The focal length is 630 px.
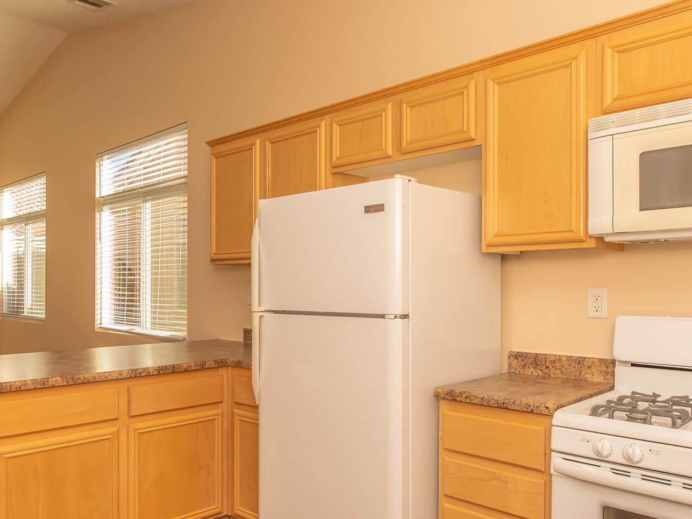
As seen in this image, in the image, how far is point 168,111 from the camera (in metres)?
4.82

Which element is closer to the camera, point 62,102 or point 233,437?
point 233,437

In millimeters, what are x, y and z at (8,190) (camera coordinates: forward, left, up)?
(7235, 3986, 814)

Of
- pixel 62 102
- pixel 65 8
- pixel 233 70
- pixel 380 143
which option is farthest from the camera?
pixel 62 102

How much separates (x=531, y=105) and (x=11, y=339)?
21.6ft

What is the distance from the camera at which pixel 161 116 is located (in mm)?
4894

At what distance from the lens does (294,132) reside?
133 inches

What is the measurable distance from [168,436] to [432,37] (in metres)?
2.28

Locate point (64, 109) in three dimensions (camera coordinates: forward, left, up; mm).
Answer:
(6210, 2813, 1483)

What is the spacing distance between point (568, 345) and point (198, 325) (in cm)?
268

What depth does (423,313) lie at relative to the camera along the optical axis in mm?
2344

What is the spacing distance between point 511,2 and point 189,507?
2.73 m

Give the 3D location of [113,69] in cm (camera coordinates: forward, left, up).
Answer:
(548, 203, 164)

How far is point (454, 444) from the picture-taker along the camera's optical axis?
2274 mm

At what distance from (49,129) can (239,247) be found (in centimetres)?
395

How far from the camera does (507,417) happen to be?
7.01 feet

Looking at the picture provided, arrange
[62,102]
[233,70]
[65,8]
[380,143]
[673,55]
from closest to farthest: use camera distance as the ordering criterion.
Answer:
[673,55]
[380,143]
[233,70]
[65,8]
[62,102]

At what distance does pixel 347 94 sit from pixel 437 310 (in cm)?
161

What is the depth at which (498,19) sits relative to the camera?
2891mm

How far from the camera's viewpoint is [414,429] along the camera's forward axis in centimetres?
229

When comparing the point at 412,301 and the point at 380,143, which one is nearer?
the point at 412,301

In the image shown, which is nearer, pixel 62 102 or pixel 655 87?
pixel 655 87

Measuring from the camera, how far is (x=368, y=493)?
2.30 meters
